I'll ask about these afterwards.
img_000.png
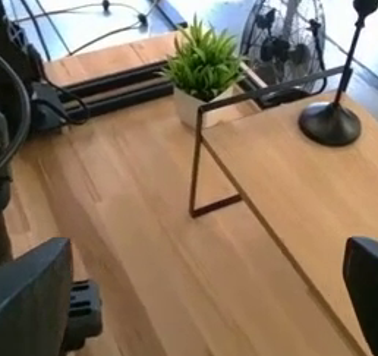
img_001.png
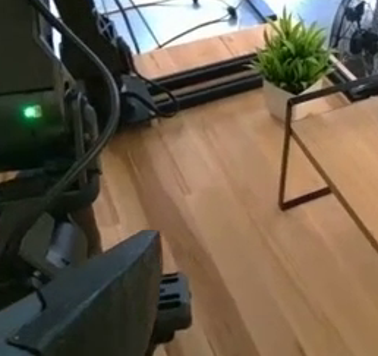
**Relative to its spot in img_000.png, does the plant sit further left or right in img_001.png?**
Right.

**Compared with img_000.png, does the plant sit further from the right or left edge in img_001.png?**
Left.

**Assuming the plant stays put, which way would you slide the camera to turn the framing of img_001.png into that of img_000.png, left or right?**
Right.

